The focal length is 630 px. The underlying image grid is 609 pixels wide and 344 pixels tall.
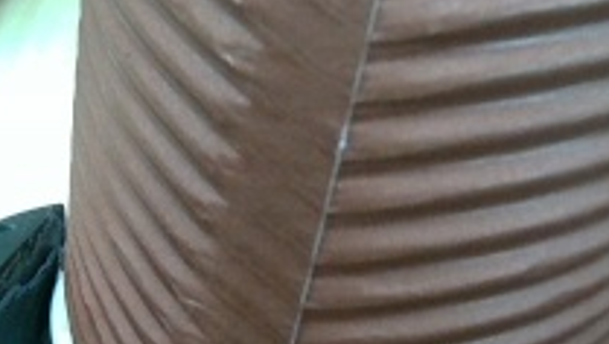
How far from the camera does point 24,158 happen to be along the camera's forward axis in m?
0.161

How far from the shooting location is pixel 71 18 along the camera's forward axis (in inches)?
7.03

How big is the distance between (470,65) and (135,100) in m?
0.029

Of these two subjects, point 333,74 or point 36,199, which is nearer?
point 333,74

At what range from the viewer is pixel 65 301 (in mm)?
77

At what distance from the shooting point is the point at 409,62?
0.048 metres

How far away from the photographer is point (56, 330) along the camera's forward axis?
7.7 cm

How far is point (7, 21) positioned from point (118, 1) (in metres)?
0.137

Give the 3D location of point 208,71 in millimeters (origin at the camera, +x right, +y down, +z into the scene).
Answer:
(-8, -8, 51)

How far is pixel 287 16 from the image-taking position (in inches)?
1.88

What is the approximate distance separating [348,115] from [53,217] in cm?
5.8

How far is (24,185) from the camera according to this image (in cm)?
15.9

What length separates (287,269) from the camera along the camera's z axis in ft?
0.175

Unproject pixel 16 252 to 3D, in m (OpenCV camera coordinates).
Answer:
(-0.038, 0.010, 0.080)

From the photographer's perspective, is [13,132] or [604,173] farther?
[13,132]

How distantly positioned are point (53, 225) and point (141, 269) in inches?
1.37

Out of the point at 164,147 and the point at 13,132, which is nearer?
the point at 164,147

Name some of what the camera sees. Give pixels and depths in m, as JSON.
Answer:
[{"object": "cup", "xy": [400, 176], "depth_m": 0.050}]
